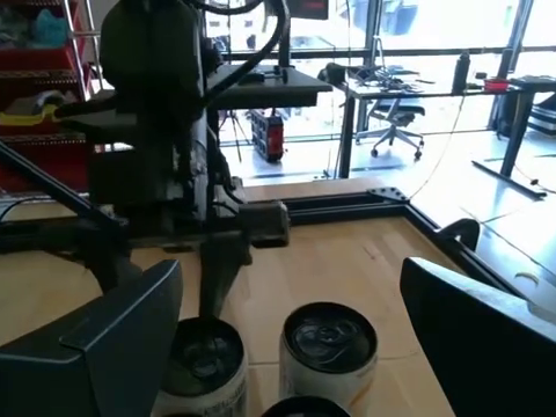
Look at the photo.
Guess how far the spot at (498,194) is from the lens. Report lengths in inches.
~112.1 in
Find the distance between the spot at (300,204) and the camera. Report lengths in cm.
~71.0 cm
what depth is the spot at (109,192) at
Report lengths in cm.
~21.8 cm
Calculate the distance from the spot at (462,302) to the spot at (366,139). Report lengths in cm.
~374.0 cm
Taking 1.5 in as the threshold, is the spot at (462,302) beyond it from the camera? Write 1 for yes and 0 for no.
1
